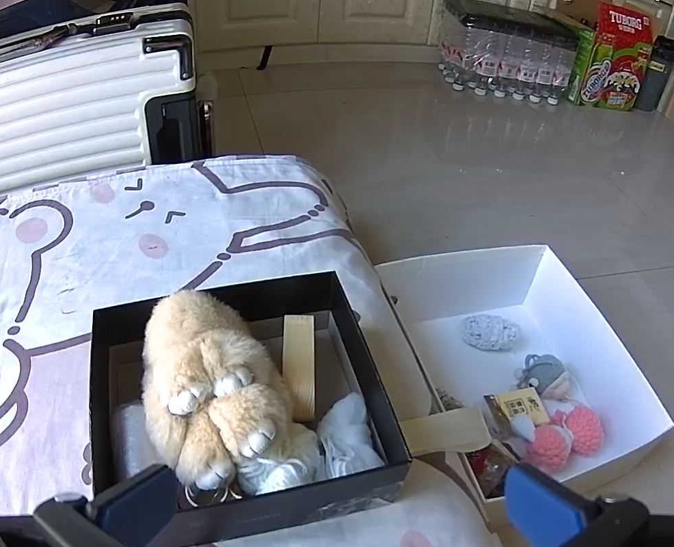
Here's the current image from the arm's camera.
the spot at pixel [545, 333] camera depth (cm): 67.3
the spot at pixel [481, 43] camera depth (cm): 126.4
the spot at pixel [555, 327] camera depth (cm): 65.8
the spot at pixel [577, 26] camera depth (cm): 130.8
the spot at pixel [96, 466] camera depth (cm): 27.6
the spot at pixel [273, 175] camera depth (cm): 63.7
